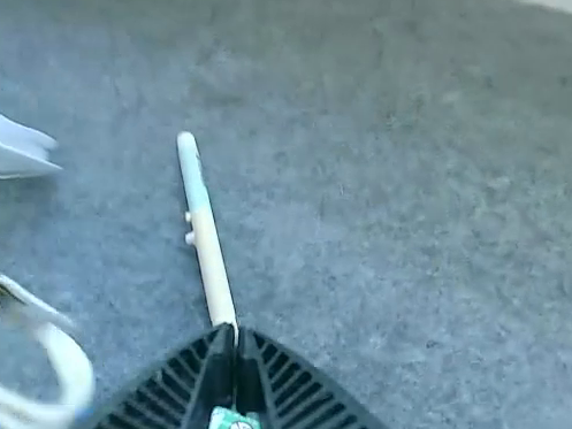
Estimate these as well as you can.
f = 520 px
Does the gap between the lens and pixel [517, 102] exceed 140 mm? Yes.
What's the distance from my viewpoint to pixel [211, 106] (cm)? Roughly 34.4 cm.
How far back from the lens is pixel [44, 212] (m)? Roughly 0.303 m.
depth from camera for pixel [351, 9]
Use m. Roughly 0.392 m.
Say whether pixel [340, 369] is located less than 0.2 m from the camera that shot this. No.
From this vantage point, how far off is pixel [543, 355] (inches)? Roughly 9.3 in.
